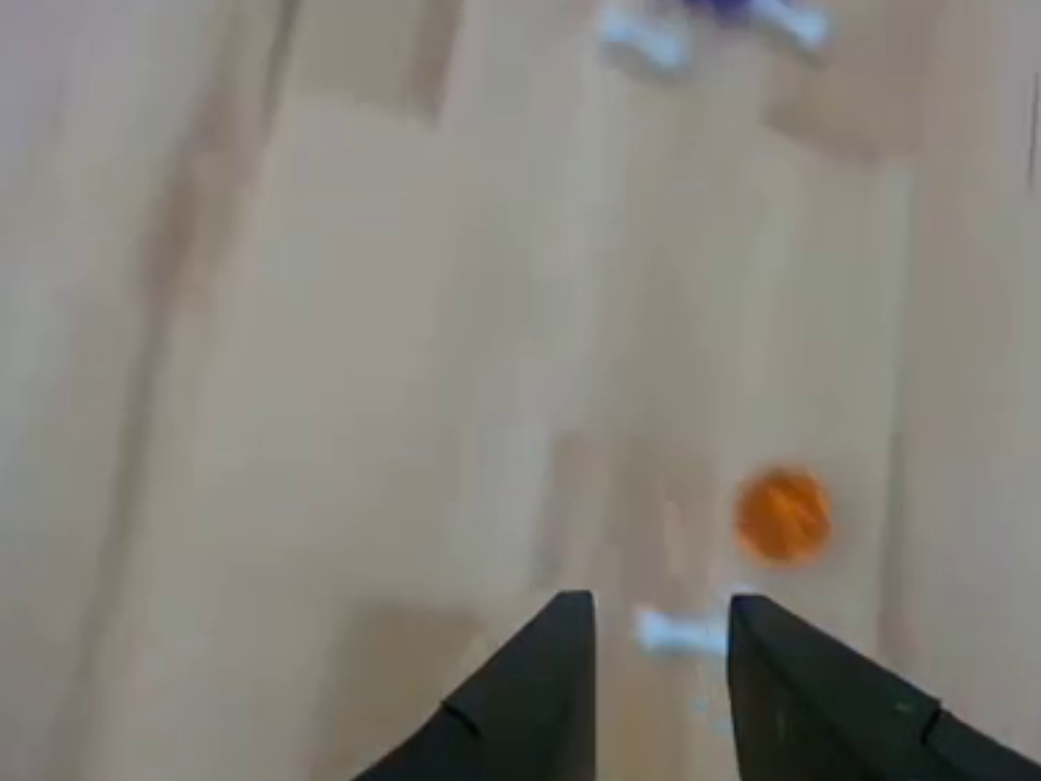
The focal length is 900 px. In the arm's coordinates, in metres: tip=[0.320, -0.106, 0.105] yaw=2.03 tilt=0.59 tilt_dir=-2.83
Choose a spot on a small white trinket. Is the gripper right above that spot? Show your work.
Small white trinket: pixel (674, 630)
Going straight down, the gripper lands at: (583, 663)
Error right in the image ≈ 0.022 m
Error up in the image ≈ 0.008 m
Image right, in the arm's axes = (cos(yaw), sin(yaw)) = (cos(2.03), sin(2.03)) = (-0.443, 0.896)
Image up, in the arm's axes = (-sin(yaw), cos(yaw)) = (-0.896, -0.443)
Move = error right × image right + error up × image up = 0.022 × (-0.443, 0.896) + 0.008 × (-0.896, -0.443) = (-0.017, 0.016) m
New position = tip + move = (0.320, -0.106) + (-0.017, 0.016) = (0.303, -0.090) m
Distance to move = √((-0.017)² + 0.016²) = 0.023 m
Lined up (within 0.02 m)? 0.023 ≥ 0.02, so no
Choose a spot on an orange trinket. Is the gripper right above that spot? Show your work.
Orange trinket: pixel (784, 513)
Going straight down, the gripper lands at: (583, 663)
Error right in the image ≈ 0.049 m
Error up in the image ≈ 0.036 m
Image right, in the arm's axes = (cos(yaw), sin(yaw)) = (cos(2.03), sin(2.03)) = (-0.443, 0.896)
Image up, in the arm's axes = (-sin(yaw), cos(yaw)) = (-0.896, -0.443)
Move = error right × image right + error up × image up = 0.049 × (-0.443, 0.896) + 0.036 × (-0.896, -0.443) = (-0.054, 0.028) m
New position = tip + move = (0.320, -0.106) + (-0.054, 0.028) = (0.266, -0.078) m
Distance to move = √((-0.054)² + 0.028²) = 0.061 m
Lined up (within 0.02 m)? 0.061 ≥ 0.02, so no
